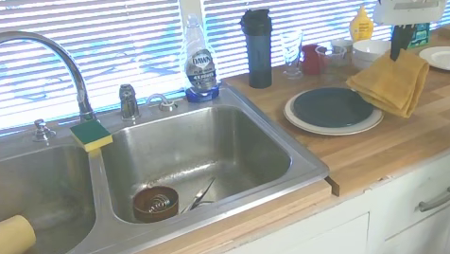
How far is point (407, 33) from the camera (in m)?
0.914
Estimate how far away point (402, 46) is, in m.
0.930
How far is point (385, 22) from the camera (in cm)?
85.3
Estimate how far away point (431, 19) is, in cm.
91.5
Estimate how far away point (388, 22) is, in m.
0.857
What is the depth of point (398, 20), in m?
0.868
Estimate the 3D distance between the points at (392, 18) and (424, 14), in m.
0.098
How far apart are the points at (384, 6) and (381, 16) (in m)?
0.023
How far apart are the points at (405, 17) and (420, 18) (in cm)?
4.9
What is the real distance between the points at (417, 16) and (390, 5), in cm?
9.6
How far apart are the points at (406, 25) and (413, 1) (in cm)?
5.9
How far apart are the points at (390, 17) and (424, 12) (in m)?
0.100
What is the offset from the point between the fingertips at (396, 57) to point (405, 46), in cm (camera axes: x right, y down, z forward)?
1.4, -2.4, -2.2
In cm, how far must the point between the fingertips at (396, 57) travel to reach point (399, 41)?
5.4
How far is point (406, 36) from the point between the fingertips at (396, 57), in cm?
6.2
